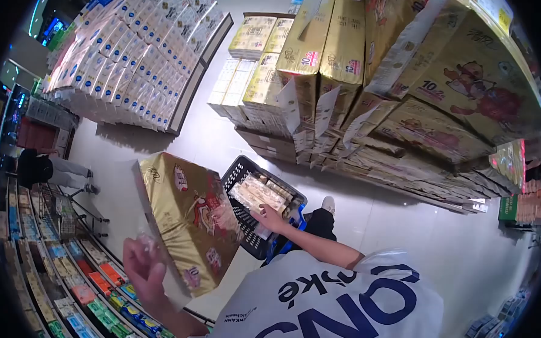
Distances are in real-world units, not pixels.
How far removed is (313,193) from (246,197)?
0.560 m

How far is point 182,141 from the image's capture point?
1803 millimetres

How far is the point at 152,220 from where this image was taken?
26.0 cm

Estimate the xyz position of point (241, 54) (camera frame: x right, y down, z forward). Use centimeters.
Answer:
(-11.5, -45.5, 64.0)

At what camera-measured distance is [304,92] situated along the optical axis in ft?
1.338

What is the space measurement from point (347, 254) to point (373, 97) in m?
0.366

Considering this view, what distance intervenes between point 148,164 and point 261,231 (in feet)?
2.939

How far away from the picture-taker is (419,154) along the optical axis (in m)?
0.504

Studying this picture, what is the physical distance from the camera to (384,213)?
4.074 ft

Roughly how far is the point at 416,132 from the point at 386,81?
0.281 meters

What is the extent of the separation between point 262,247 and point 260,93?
0.776m

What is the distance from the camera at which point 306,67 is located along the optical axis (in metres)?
0.336

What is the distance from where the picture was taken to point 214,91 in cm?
64.9

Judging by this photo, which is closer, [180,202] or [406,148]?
[180,202]

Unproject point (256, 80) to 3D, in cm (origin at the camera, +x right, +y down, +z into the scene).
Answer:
(-4.6, -29.0, 56.7)

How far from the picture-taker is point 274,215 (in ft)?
1.939

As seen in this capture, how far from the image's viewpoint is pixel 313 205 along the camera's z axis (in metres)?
1.374

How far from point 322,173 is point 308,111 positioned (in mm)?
988

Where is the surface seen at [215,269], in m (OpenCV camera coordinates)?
(-0.103, 0.188, 0.304)
